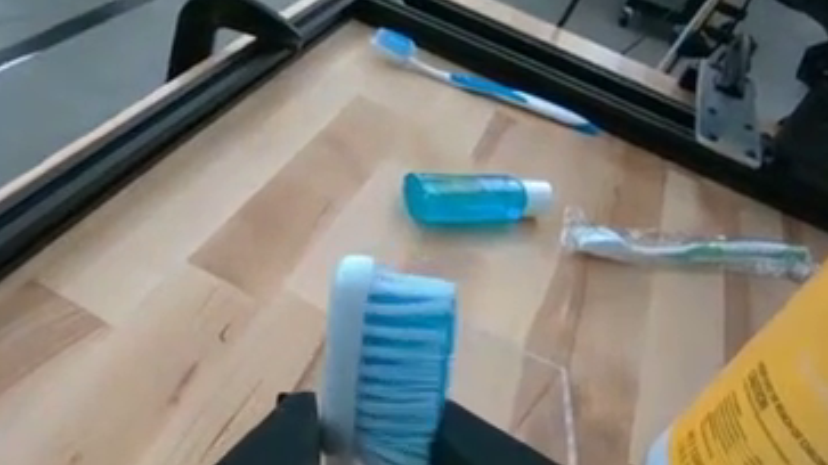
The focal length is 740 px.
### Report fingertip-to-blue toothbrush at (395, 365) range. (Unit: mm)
Approximately 12 millimetres.

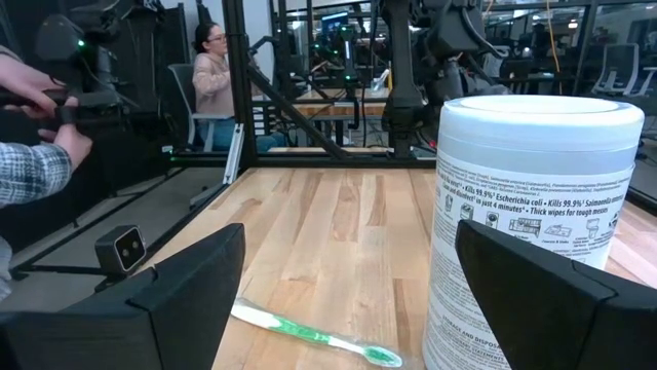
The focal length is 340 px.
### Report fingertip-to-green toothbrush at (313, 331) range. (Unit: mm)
Approximately 239 millimetres.

